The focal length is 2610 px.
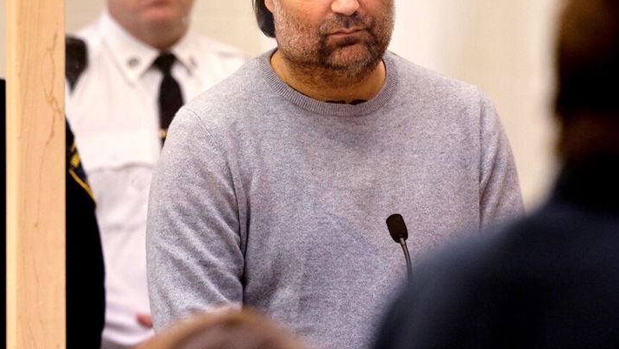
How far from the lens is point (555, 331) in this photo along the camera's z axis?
1.90m

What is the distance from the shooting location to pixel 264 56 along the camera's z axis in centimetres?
471

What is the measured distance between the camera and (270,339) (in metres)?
2.15

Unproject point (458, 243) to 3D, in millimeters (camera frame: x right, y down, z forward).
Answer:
(119, 55, 2091)

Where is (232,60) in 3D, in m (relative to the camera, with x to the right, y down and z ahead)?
(-0.23, -0.34, 7.88)

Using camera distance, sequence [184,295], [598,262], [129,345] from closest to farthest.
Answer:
[598,262], [184,295], [129,345]

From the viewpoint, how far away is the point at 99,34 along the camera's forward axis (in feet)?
25.3

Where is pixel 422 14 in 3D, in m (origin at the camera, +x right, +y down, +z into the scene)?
(0.32, -0.46, 7.53)

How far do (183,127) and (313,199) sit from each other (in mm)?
257

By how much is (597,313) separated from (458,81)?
9.75 feet

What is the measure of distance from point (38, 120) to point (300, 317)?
2.31 feet

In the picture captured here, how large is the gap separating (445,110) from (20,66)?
0.77 meters

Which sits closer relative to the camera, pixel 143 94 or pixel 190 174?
pixel 190 174

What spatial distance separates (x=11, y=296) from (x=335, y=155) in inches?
26.2

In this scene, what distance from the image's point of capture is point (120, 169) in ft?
24.1

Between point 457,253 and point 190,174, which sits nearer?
point 457,253

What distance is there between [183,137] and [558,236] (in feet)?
8.20

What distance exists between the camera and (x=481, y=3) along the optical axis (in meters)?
7.78

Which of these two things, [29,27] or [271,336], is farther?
[29,27]

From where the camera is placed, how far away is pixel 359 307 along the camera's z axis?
14.4 feet

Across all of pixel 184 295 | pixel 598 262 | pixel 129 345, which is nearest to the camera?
pixel 598 262

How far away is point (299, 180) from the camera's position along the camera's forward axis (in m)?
4.41

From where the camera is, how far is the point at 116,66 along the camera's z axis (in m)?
7.61
